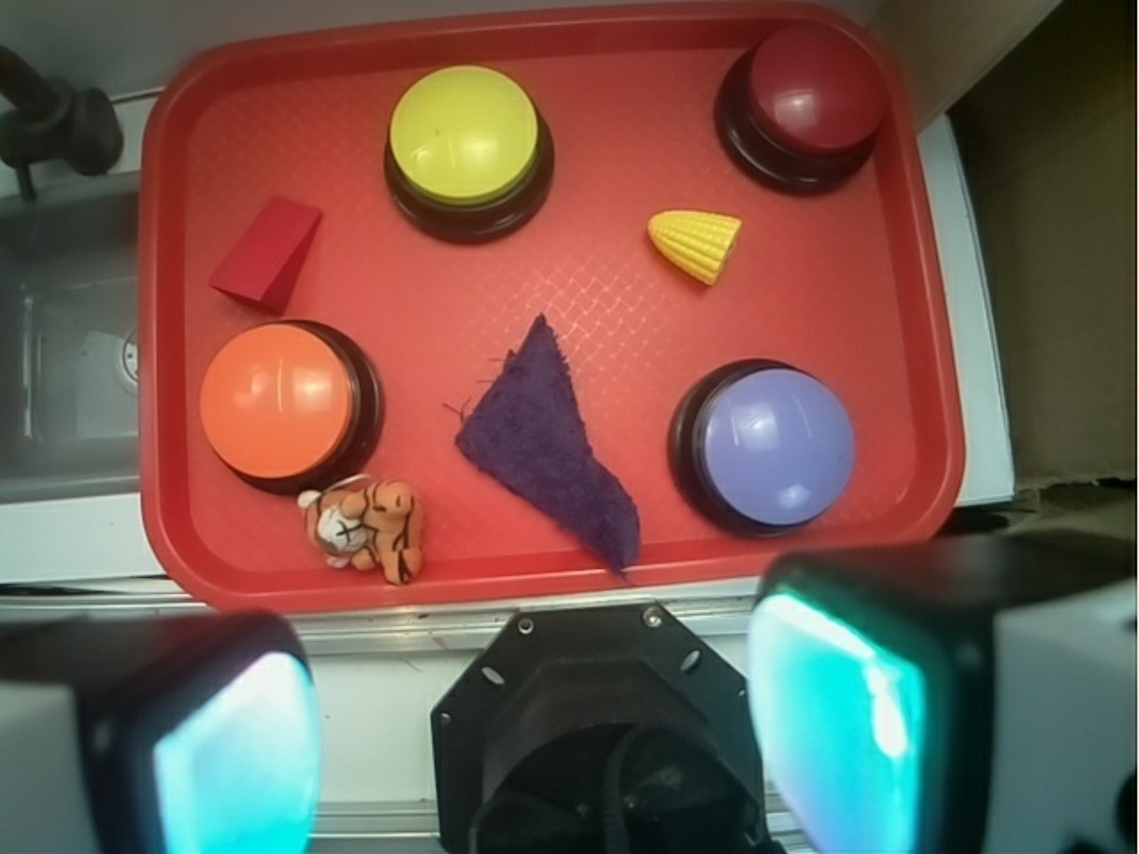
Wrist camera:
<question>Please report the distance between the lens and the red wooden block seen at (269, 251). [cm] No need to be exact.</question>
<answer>~31 cm.</answer>
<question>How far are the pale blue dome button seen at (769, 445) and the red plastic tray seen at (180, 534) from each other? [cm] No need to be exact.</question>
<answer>~30 cm.</answer>
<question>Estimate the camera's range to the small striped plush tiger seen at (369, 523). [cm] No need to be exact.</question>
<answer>~28 cm.</answer>
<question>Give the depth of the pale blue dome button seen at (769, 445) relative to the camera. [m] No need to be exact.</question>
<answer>~0.27 m.</answer>
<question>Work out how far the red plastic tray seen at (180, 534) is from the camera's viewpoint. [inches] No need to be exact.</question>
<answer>~12 in.</answer>
